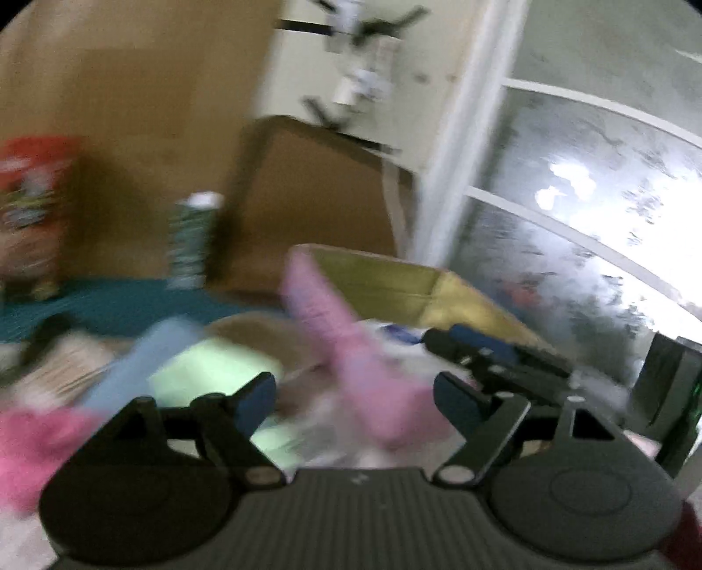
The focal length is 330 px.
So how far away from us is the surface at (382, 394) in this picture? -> I'd estimate 9 inches.
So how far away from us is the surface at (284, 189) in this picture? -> I'd estimate 18 inches.
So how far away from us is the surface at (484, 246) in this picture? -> I'd estimate 24 inches.
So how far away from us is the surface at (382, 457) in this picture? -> I'd estimate 9 inches.
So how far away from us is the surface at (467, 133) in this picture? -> I'd estimate 24 inches.
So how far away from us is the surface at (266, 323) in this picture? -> I'd estimate 11 inches.
